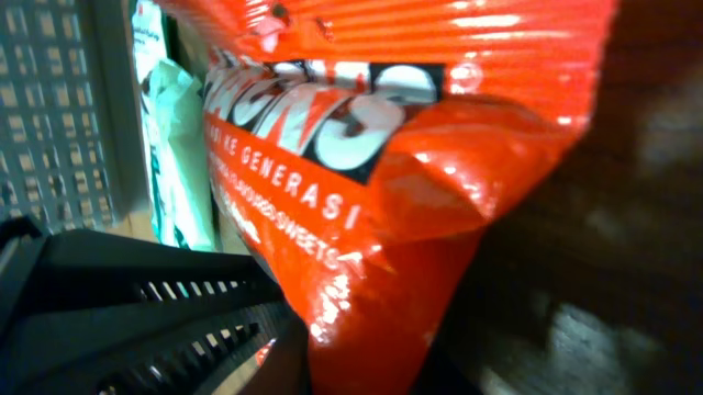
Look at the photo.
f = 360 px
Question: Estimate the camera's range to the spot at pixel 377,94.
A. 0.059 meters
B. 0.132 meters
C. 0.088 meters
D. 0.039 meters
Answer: C

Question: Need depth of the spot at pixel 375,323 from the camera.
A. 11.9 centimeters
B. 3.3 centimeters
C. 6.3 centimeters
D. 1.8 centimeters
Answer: C

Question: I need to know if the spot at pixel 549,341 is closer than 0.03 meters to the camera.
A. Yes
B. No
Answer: B

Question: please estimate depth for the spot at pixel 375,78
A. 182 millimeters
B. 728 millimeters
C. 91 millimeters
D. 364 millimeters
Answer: C

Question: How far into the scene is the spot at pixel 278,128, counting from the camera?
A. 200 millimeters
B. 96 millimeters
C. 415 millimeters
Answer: B

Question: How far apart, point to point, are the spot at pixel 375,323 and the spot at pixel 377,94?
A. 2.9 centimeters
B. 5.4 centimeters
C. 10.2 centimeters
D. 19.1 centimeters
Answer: B

